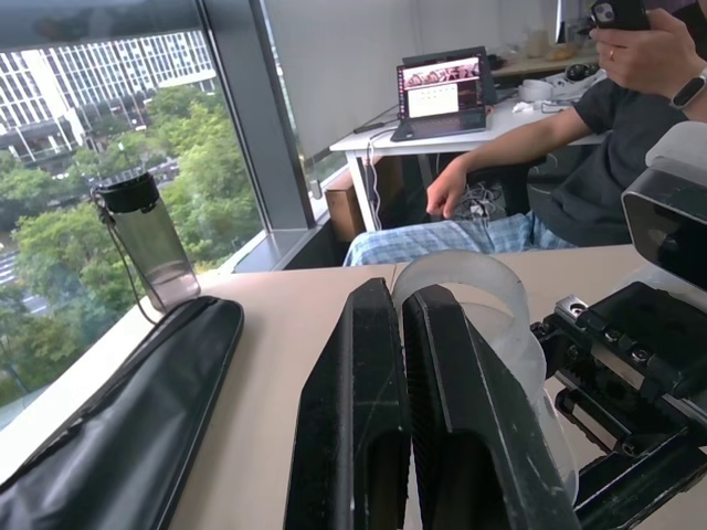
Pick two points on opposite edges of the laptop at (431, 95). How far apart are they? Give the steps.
Physical size ~ 24.8 cm
Edges: (398, 100), (483, 89)
Size in the image = sqrt((483 - 398)**2 + (100 - 89)**2) = 86 px
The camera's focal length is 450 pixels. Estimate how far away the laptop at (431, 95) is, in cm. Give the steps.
Distance from the camera = focal length * physical size / size in the image = 450 * 24.8 / 86 = 129.8 cm
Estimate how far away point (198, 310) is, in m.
0.510
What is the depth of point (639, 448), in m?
0.141
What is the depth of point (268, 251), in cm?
115.6
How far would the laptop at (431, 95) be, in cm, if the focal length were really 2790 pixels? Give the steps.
Distance from the camera = focal length * physical size / size in the image = 2790 * 24.8 / 86 = 804.6 cm
